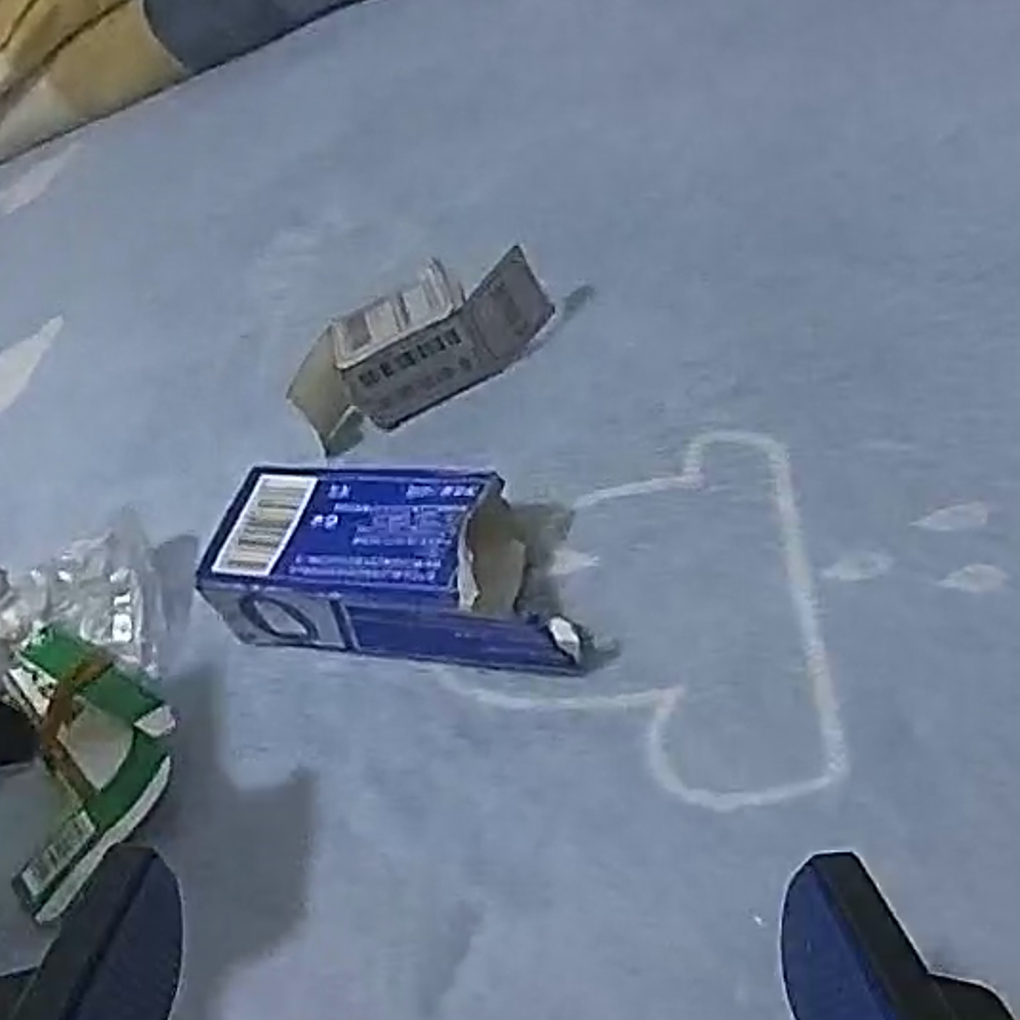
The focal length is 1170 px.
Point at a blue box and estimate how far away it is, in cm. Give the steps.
Position in the image: (334, 561)
Edges: (386, 656), (400, 469)
Span in pixels = √((400 − 386)² + (656 − 469)²) = 188 px
Actual span ≈ 5.5 cm
Distance from the camera = focal length × actual span ÷ span in pixels = 1170 × 5.5 ÷ 188 = 34.2 cm
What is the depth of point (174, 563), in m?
0.422
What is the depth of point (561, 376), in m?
0.402
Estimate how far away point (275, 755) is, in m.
0.340
